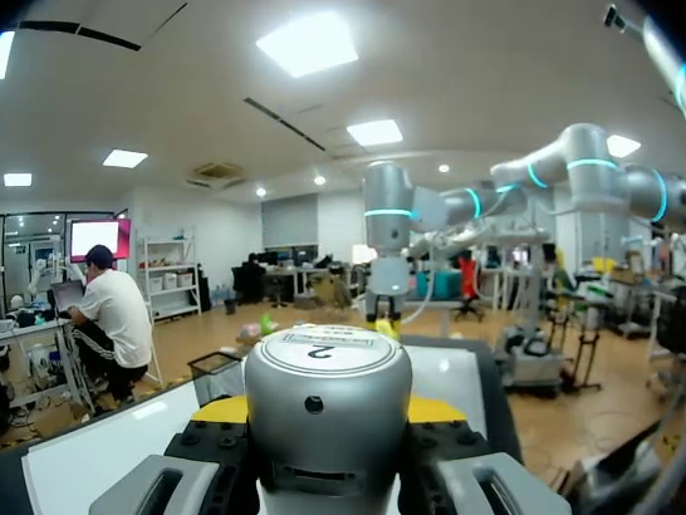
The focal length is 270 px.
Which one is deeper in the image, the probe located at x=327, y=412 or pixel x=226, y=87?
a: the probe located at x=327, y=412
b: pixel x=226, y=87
b
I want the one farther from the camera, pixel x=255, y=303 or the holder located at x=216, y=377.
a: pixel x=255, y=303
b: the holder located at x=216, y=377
a
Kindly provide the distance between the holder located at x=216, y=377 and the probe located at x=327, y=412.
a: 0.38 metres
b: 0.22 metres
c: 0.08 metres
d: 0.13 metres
a
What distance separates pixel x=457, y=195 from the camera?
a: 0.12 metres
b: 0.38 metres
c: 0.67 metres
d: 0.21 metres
c
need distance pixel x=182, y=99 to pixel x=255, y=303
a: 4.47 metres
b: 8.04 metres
a
